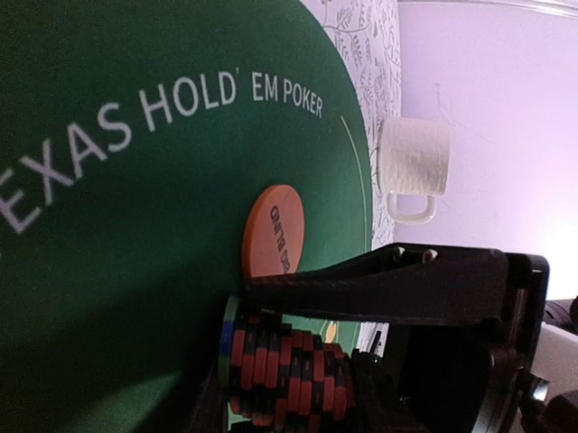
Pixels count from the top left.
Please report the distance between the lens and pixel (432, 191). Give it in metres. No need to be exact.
0.34 metres.
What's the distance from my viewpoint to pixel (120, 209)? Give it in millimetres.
61 millimetres.
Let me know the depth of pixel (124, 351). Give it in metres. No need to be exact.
0.06 metres.
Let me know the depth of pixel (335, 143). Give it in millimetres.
191 millimetres.
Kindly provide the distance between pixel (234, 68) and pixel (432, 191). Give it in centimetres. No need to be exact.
31 centimetres.
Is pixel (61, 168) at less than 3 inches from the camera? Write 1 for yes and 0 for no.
1
